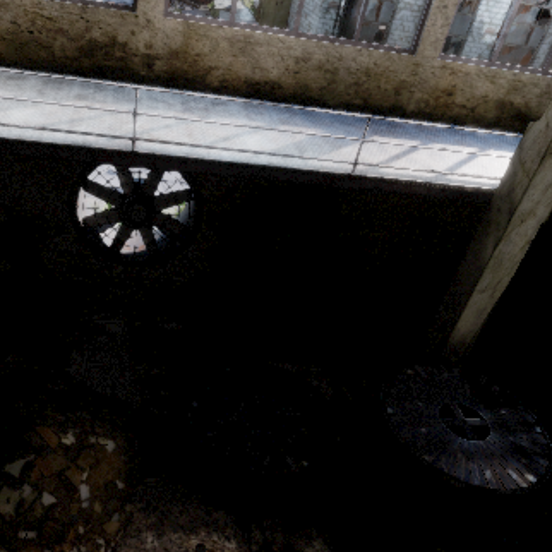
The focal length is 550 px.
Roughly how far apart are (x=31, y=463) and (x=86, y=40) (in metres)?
5.63

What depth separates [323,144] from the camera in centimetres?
736

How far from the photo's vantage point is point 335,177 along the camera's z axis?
665cm

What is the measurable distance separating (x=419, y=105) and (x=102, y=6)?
494 cm

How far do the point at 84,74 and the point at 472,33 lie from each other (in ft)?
96.4

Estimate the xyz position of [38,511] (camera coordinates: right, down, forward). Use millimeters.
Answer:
(-2805, 2776, 6015)

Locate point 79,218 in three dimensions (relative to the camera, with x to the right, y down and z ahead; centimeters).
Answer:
(-331, -93, 894)

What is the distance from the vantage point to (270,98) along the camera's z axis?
8.51 meters

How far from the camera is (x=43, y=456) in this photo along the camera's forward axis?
6.35 m

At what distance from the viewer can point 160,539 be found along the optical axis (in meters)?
6.47

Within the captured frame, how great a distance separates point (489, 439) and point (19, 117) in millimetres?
6669

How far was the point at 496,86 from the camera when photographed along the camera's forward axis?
362 inches

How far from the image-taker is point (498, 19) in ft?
105

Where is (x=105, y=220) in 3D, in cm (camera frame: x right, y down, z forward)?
(-291, -91, 907)

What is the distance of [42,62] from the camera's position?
755cm

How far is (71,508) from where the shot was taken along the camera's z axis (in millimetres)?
6235
